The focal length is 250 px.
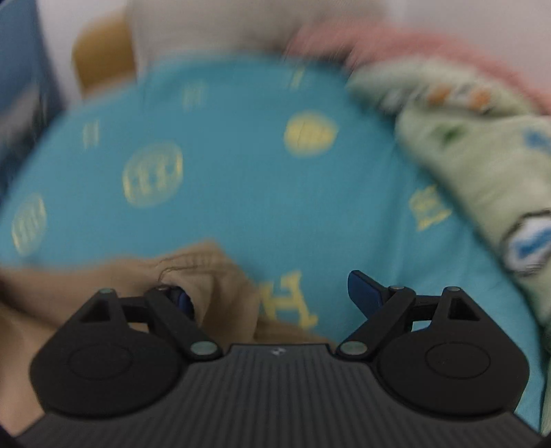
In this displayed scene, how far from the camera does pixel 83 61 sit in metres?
0.46

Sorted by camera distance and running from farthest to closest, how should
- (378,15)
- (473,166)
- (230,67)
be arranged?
(378,15)
(230,67)
(473,166)

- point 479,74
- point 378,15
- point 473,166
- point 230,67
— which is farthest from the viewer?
point 378,15

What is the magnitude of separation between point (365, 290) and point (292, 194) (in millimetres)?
149

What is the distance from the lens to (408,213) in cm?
23.6

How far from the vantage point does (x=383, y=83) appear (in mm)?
286

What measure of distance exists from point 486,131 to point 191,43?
55.2 cm

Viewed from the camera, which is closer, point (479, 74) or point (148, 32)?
point (479, 74)

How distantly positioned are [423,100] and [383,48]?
12.1cm

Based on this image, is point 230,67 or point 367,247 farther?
point 230,67

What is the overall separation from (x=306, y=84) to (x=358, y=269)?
34.2cm

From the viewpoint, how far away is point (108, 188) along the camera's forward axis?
24.5 cm

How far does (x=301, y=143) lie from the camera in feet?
0.98

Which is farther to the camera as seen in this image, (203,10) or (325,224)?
(203,10)

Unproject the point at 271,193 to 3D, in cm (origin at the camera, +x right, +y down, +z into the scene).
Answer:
(-0.8, -1.9, 24.7)

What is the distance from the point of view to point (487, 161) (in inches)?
7.67

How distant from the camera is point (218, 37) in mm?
452

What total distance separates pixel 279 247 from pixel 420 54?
30.8 cm

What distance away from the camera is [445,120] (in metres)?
0.23

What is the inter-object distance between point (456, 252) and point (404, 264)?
63 millimetres

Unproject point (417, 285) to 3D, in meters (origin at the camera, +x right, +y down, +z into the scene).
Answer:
(0.117, 0.062, 0.189)

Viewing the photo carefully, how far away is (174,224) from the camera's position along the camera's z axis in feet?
0.71

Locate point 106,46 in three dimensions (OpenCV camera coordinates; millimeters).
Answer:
(-461, -443, 455)
